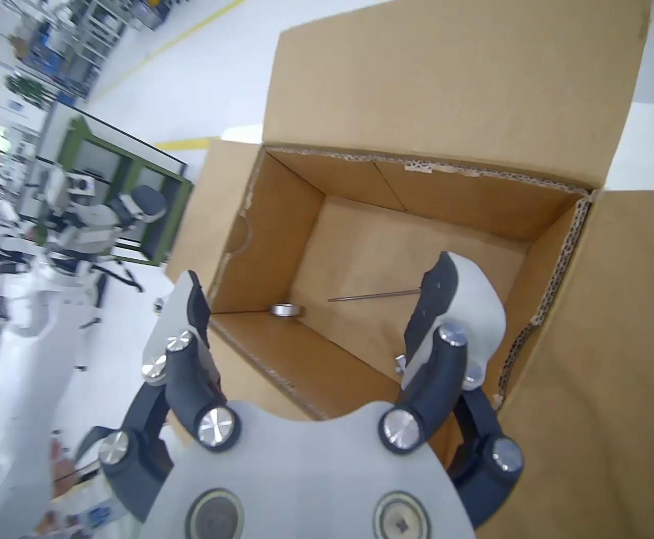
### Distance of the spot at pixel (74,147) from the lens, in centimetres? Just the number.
115.5

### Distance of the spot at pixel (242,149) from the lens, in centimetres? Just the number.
31.5

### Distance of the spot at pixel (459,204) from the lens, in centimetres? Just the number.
23.0

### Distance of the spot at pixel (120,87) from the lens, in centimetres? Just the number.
323.7

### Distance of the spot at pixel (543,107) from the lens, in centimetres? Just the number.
13.4

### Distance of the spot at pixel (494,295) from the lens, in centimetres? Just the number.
7.9

